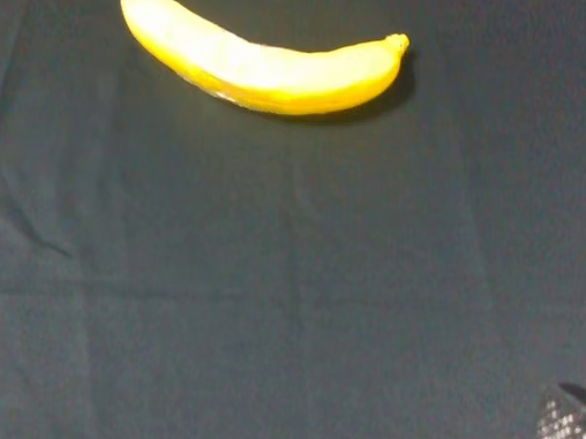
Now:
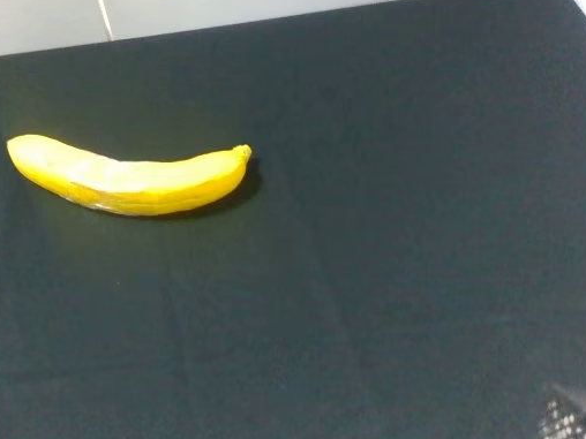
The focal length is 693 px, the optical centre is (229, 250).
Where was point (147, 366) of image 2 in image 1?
[259, 303]
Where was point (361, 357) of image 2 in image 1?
[505, 335]
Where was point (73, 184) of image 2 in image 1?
[193, 67]
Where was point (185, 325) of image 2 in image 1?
[305, 260]
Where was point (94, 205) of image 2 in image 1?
[214, 93]
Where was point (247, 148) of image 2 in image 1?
[404, 39]
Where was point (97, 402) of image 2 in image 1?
[203, 335]
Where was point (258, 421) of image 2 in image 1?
[376, 389]
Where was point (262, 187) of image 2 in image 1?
[415, 92]
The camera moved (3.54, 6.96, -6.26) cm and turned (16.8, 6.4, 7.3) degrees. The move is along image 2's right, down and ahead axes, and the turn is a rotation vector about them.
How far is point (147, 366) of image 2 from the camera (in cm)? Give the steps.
Same point in image 1: (259, 303)
Lens distortion: small
With the camera's turn undone = (259, 303) rotated by (-16.8, -6.4, -7.3) degrees = (201, 519)
Shift in y = 519 - 366 = 153 px
Pixels from centre = 519 - 250 = 269 px
Depth = (focal length · move down - pixels from centre · move ahead) / shift = (693 · 6.96 - 269 · (-6.26)) / 153 = (4823.28 - (-1683.94)) / 153 = 6507.22 / 153 = 42.5 cm
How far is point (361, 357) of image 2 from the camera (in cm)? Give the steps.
Same point in image 1: (505, 335)
Lens distortion: small
With the camera's turn undone = (505, 335) rotated by (-16.8, -6.4, -7.3) degrees = (457, 513)
Shift in y = 513 - 357 = 156 px
Pixels from centre = 513 - 250 = 263 px
Depth = (focal length · move down - pixels from centre · move ahead) / shift = (693 · 6.96 - 263 · (-6.26)) / 156 = (4823.28 - (-1646.38)) / 156 = 6469.66 / 156 = 41.5 cm
